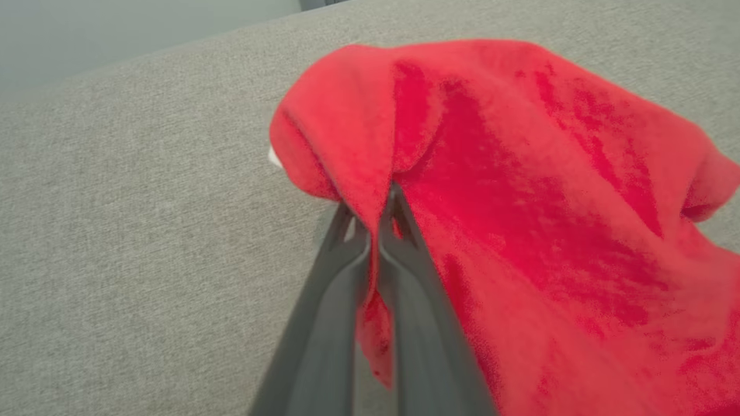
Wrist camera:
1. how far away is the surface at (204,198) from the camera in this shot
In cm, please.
~20.6 cm.
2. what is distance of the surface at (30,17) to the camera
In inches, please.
~17.5 in.
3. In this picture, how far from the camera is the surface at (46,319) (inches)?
~7.2 in.
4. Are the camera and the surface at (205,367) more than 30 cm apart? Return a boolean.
False
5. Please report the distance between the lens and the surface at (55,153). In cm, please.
~22.7 cm.
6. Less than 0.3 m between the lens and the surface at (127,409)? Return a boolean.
True
